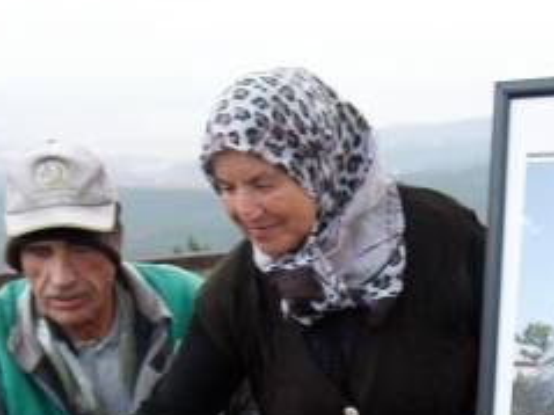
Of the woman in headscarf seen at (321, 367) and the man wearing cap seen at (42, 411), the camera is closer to the woman in headscarf.
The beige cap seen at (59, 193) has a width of 19.4 cm.
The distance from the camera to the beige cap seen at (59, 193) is 252.5 cm.
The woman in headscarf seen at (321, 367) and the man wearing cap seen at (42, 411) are 61.6 cm apart.
